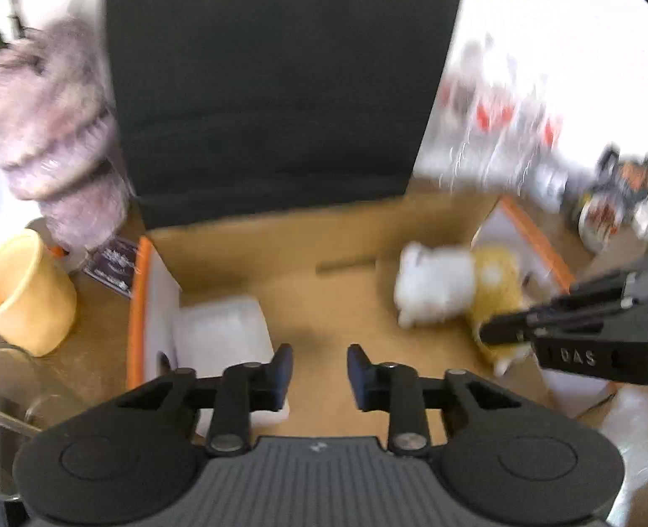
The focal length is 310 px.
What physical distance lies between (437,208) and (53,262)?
35.0cm

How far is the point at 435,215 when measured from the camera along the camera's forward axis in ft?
0.878

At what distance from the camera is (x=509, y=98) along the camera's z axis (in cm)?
30.1

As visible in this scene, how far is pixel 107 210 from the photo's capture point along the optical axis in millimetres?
272

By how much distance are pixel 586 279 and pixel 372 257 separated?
0.328 metres

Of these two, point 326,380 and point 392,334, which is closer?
point 326,380

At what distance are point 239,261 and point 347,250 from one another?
9.3 cm

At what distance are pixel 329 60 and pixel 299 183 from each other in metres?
0.112

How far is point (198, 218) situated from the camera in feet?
0.897

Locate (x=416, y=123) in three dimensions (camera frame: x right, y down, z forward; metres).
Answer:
(0.078, -0.118, 0.238)

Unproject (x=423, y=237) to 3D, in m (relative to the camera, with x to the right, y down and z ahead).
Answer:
(0.095, -0.026, 0.290)

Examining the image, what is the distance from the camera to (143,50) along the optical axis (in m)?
0.151

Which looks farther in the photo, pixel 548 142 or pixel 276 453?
pixel 548 142

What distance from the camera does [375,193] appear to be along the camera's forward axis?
29.0 cm

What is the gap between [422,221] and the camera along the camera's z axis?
270mm

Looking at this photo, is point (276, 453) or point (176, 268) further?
point (176, 268)

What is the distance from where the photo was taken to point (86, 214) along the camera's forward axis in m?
0.248
